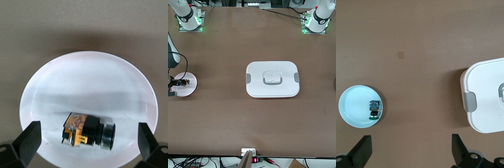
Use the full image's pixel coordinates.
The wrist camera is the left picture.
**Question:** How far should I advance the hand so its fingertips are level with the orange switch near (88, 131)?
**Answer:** About 4.2 cm

